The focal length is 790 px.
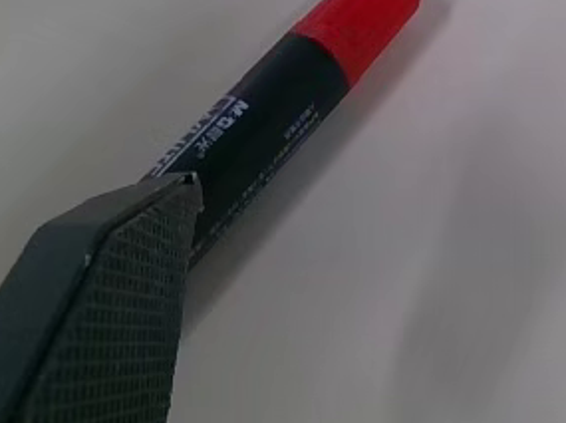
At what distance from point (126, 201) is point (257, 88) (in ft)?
0.258

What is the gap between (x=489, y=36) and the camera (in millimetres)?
173

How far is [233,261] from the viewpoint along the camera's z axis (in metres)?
0.153

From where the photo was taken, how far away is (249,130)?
0.157 metres

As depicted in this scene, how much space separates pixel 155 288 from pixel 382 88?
97 millimetres

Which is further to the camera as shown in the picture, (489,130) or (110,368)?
(489,130)

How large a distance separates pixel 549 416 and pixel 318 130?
0.242 feet

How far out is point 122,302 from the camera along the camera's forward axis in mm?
78

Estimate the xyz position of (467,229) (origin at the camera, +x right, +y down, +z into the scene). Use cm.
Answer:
(3.6, 0.4, 15.1)

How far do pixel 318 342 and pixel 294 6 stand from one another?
0.083 m

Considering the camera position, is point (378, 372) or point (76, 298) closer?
point (76, 298)

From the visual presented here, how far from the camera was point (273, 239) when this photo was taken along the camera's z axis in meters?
0.154

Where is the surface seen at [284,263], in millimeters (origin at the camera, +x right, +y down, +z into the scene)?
(1, 10, 151)

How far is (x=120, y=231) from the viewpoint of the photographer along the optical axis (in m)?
0.079

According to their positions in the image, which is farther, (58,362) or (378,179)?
(378,179)

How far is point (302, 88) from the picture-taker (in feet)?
0.531

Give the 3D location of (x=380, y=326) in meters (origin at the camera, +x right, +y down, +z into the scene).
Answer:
(0.018, 0.021, 0.143)

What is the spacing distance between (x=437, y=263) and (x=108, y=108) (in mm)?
77

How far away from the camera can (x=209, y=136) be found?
15.5 cm

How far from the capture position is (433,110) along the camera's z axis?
165 mm

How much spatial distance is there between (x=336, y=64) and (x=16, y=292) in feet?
0.349
